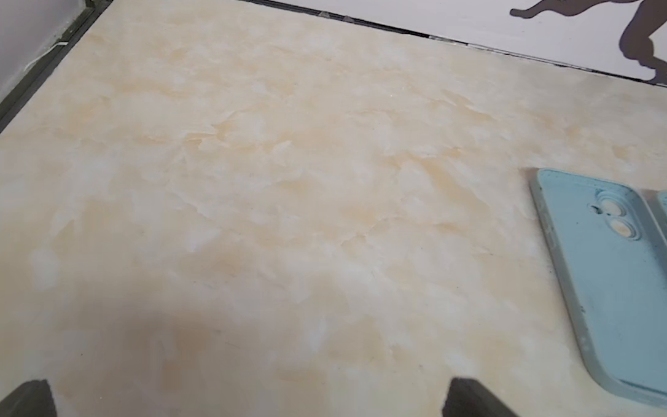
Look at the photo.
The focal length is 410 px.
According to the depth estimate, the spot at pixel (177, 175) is 26.3 centimeters from the camera.
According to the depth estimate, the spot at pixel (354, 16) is 47.3 centimeters from the camera.
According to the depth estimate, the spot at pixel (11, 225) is 20.9 centimeters from the camera.
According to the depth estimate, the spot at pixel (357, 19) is 47.6 centimeters from the camera.
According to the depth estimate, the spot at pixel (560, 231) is 32.0 centimeters from the camera.
